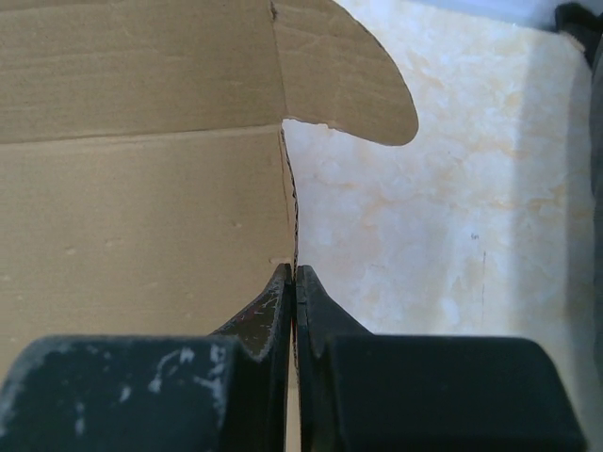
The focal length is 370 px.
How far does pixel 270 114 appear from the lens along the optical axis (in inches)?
6.33

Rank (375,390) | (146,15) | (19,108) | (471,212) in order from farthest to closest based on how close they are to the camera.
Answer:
(471,212)
(19,108)
(146,15)
(375,390)

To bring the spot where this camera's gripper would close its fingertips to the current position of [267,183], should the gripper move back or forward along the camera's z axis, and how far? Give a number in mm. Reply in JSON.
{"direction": "forward", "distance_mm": 28}

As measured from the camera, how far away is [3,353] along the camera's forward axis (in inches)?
9.18

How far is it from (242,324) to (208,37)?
0.116 meters

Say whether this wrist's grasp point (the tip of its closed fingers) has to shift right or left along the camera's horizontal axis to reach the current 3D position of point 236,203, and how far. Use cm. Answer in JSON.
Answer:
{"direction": "left", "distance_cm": 2.8}

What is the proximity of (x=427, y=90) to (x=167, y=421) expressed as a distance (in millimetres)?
381

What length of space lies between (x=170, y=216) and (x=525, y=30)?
388mm

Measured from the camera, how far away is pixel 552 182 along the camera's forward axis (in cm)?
33.8

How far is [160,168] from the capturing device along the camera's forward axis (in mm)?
174

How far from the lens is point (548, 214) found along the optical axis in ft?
1.093

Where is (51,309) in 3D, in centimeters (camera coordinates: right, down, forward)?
(-15.0, 4.8, 21.9)

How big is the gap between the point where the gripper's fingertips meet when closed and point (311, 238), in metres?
0.187

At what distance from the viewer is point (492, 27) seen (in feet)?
1.193

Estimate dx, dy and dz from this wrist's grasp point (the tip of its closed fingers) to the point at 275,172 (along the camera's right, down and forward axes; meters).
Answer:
(-0.009, -0.047, 0.026)

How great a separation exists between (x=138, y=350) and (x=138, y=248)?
0.579 feet

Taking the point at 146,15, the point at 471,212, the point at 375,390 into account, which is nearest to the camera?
the point at 375,390

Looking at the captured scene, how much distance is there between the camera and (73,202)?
19.0 centimetres

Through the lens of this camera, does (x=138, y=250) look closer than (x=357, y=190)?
Yes

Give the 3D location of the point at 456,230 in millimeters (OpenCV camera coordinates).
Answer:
(140, 1, 333)

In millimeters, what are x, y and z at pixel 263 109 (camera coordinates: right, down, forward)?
(-16, -52, 159)

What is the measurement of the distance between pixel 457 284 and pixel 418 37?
0.244m

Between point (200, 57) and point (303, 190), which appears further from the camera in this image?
point (303, 190)

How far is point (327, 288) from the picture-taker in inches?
12.90

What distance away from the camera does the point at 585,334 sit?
12.43 inches

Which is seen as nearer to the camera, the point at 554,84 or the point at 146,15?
the point at 146,15
